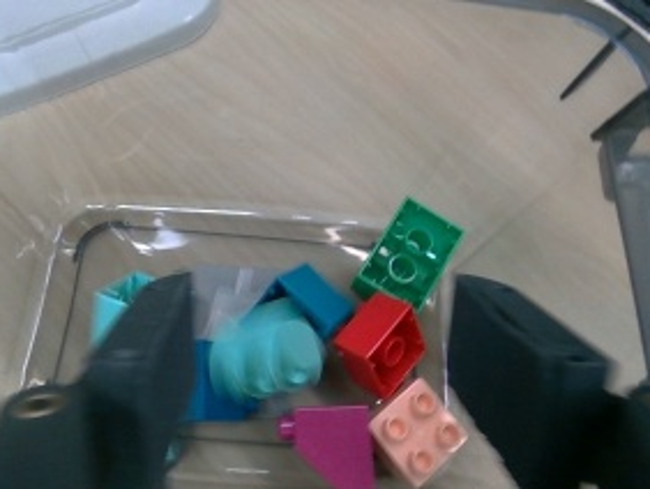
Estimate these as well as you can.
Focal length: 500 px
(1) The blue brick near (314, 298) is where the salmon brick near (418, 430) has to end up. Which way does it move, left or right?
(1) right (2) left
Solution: 2
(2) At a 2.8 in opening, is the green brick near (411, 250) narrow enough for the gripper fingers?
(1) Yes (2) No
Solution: 1
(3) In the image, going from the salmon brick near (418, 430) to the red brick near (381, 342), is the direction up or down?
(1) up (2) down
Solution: 1
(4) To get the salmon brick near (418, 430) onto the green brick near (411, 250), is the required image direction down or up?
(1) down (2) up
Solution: 2
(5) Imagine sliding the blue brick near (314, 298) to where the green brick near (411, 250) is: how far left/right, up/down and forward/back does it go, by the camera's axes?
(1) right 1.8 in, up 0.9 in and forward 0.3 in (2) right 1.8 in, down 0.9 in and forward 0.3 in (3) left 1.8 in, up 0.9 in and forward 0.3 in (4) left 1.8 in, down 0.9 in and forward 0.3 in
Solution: 1
